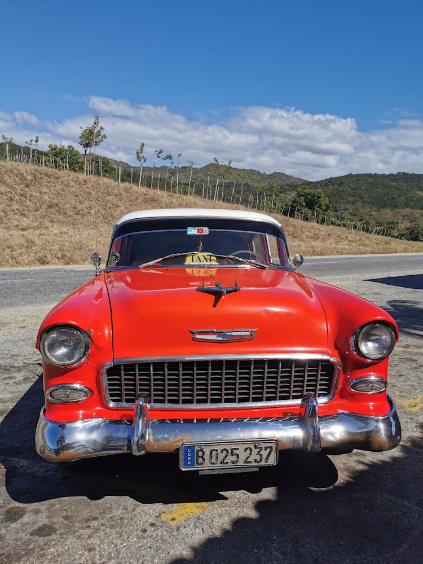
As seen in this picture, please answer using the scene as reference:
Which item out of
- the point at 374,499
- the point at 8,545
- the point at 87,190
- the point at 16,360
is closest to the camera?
the point at 8,545

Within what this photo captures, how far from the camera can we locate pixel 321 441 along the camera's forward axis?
221 cm

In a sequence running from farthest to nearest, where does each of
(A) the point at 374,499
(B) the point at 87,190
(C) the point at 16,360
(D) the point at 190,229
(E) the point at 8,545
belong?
1. (B) the point at 87,190
2. (C) the point at 16,360
3. (D) the point at 190,229
4. (A) the point at 374,499
5. (E) the point at 8,545

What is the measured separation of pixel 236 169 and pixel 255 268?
60224mm

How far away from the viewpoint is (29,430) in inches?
127

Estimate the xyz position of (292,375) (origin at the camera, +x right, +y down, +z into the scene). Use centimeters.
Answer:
(43, 50, 239)

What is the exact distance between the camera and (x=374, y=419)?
93.2 inches

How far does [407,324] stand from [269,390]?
5009 millimetres

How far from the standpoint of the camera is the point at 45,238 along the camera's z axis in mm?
19312

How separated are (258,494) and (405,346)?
3.77 m

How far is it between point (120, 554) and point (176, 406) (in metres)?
0.69

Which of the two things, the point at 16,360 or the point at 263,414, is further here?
the point at 16,360

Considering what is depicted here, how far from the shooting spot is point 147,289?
262cm

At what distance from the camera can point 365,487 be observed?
2.57m

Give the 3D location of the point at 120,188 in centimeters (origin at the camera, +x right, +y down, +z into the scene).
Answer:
(-771, -795, 3822)

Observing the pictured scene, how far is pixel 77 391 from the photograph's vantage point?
2.31 meters

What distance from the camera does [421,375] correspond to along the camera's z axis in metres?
4.54

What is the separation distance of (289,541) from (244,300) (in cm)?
117

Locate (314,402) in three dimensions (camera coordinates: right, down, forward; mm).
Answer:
(526, 616, 2295)

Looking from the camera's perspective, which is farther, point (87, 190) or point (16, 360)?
point (87, 190)

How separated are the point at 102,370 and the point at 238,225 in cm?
195

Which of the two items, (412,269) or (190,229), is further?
(412,269)

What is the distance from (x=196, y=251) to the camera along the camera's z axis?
3654 millimetres
